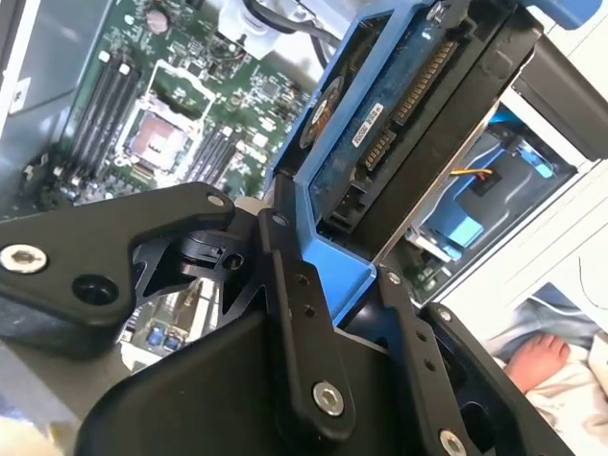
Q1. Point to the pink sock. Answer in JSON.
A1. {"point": null}

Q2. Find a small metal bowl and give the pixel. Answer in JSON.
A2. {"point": null}

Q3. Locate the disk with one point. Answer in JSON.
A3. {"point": [419, 112]}

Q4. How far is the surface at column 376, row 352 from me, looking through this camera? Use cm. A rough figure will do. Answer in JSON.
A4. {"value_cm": 9}

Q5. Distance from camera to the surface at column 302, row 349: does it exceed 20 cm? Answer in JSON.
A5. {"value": false}

